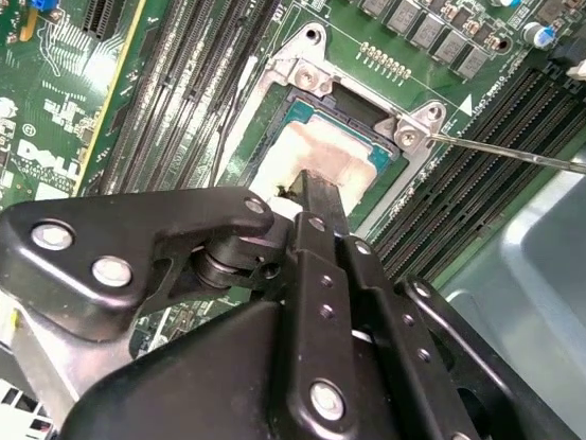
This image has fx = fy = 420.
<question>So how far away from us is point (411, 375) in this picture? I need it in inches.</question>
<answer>about 3.1 in</answer>
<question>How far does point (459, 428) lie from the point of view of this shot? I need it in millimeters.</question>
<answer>about 70 mm</answer>
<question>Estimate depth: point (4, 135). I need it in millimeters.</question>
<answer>about 169 mm</answer>
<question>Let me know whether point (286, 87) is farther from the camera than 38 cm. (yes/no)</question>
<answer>no</answer>
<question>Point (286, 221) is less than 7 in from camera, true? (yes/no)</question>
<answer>yes</answer>
